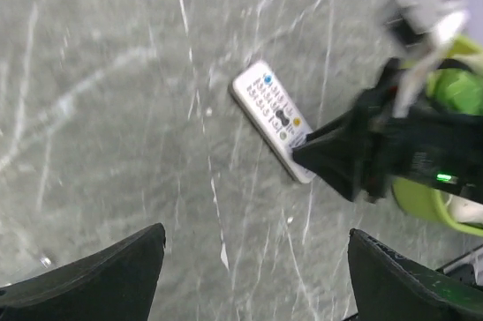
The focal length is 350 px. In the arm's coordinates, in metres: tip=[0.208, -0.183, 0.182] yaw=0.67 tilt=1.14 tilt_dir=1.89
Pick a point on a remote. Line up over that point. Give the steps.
Remote: pixel (257, 90)
Spot straight below the gripper: (138, 236)
Offset right in the image ~ 0.098 m
Offset up in the image ~ 0.146 m
Image right, in the arm's axes = (cos(yaw), sin(yaw)) = (cos(0.67), sin(0.67)) = (0.784, 0.621)
Image up, in the arm's axes = (-sin(yaw), cos(yaw)) = (-0.621, 0.784)
Move = offset right * image right + offset up * image up = 0.098 * (0.784, 0.621) + 0.146 * (-0.621, 0.784) = (-0.014, 0.175) m
Target = tip + move = (0.208, -0.183) + (-0.014, 0.175) = (0.194, -0.008) m
Distance to move = sqrt((-0.014)**2 + 0.175**2) = 0.176 m
Lined up before the move (within 0.02 m)? 0.176 >= 0.02, so no
